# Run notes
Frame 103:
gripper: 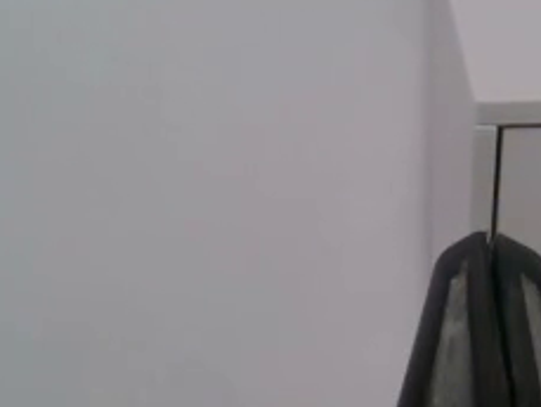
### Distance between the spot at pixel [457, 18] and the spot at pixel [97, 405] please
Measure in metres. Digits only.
0.616

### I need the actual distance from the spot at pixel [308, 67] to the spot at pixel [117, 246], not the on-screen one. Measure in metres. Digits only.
0.248

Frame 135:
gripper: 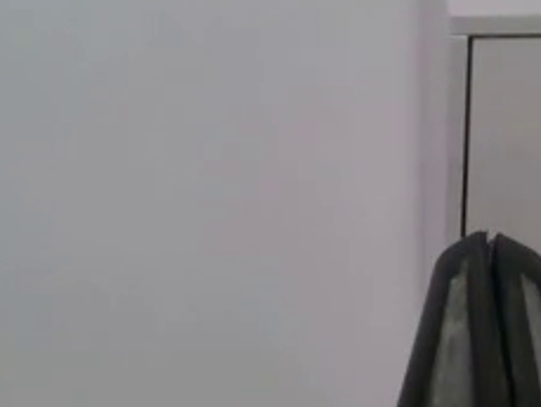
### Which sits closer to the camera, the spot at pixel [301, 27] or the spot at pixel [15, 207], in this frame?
spot at pixel [301, 27]

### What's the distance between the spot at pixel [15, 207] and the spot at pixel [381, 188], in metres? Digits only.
0.379

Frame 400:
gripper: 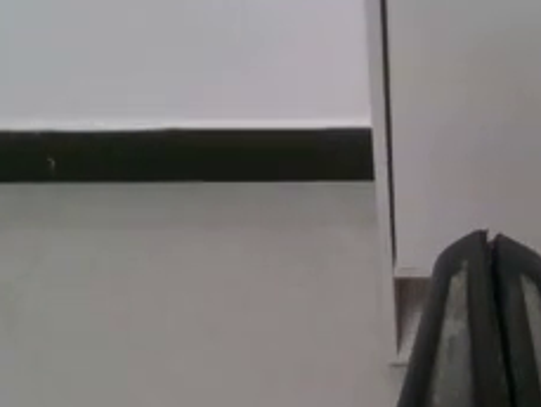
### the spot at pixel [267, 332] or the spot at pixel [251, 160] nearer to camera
spot at pixel [267, 332]

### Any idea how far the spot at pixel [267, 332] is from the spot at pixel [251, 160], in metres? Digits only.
0.223

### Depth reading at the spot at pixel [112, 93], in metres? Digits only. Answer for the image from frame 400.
0.910

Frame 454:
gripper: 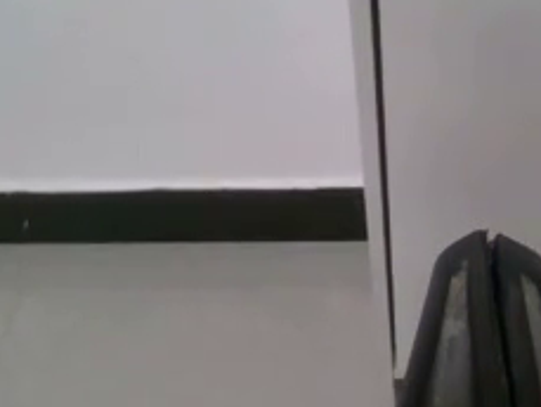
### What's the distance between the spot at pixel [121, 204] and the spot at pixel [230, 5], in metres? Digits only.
0.257

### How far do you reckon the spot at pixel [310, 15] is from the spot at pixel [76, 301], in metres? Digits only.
0.388

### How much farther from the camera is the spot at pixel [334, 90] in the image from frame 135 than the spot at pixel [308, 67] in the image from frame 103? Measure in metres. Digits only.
0.121

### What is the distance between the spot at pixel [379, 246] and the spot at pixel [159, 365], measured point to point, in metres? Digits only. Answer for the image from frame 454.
0.377

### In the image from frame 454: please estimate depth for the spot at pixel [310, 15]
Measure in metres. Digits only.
0.695

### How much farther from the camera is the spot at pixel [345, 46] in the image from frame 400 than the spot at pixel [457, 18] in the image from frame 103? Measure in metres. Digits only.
0.437

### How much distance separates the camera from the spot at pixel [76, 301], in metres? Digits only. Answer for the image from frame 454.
0.849

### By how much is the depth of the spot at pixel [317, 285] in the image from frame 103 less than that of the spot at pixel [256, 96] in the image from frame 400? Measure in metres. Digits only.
0.150

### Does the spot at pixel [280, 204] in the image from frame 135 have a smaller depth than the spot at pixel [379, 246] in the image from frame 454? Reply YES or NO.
NO

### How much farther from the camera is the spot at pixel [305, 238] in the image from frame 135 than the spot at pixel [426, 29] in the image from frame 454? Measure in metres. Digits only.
0.467

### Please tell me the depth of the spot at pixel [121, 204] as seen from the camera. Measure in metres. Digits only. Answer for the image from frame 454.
0.852

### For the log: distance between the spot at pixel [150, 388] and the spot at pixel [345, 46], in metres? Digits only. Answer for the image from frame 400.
0.404

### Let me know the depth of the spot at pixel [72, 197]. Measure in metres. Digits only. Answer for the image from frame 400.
0.963

